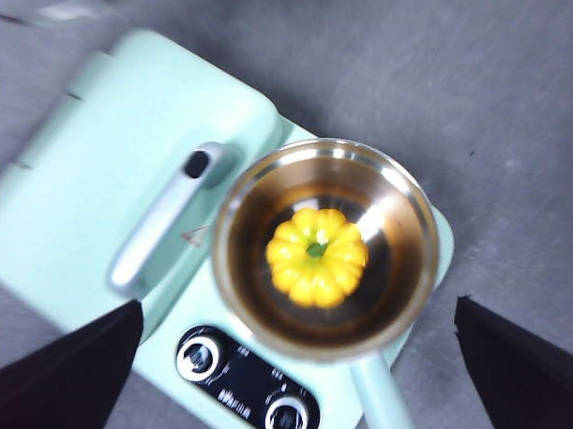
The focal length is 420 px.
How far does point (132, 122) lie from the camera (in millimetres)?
338

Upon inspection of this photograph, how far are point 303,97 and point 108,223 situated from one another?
0.223 meters

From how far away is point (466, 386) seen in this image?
0.378 metres

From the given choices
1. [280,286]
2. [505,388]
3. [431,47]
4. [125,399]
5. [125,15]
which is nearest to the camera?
[505,388]

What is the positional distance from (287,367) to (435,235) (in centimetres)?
16.5

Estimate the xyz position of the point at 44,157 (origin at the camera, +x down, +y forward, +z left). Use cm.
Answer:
(-4.5, 34.4, 19.2)

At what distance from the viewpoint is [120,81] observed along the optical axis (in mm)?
345

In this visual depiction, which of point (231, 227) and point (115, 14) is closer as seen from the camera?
point (231, 227)

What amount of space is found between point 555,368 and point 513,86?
0.410 m

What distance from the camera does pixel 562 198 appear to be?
396mm

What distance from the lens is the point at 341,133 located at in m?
0.423

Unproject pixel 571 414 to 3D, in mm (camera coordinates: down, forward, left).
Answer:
(36, 75, -52)

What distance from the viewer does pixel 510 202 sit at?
0.400m

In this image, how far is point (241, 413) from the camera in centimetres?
33.8

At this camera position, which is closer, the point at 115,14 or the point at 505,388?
the point at 505,388

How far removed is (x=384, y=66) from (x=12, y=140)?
38.8cm

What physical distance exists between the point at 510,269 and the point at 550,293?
0.041 m

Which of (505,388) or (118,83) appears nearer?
(505,388)

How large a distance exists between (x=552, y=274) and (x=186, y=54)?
0.378 metres

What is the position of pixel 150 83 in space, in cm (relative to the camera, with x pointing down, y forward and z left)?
(-10.4, 34.1, 10.8)

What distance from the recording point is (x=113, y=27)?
45.4cm

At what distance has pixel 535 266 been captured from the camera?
0.389 m

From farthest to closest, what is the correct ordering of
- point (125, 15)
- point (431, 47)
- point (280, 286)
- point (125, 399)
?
point (125, 15) → point (431, 47) → point (125, 399) → point (280, 286)
